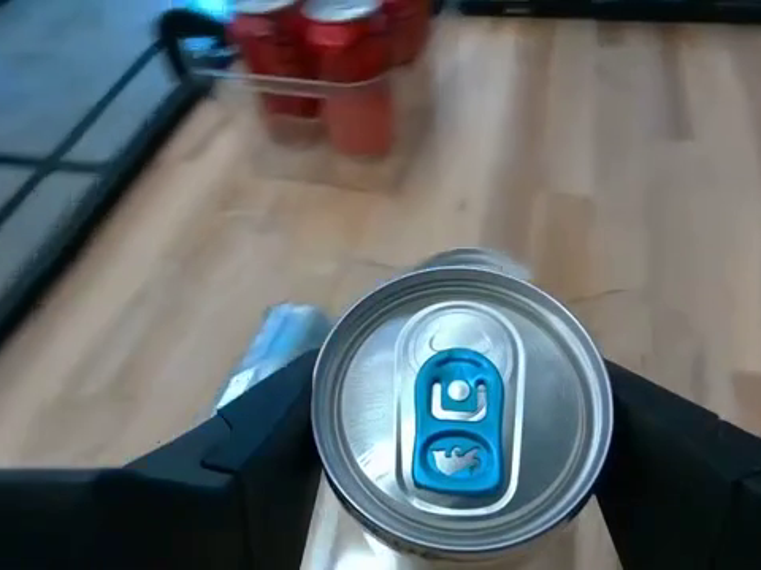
- For a vector drawn from the soda can at pixel 294,331 to the tall silver can at pixel 462,393 in image coordinates, does its horizontal component point right or left?
= right
- With +z pointing forward from the camera, does the soda can at pixel 294,331 have the greater z coordinate compared with the tall silver can at pixel 462,393?
= yes
- To crop away whatever lies beyond the tall silver can at pixel 462,393, on the side opposite the soda can at pixel 294,331, which edge of the image would you trim, right or left?
= right
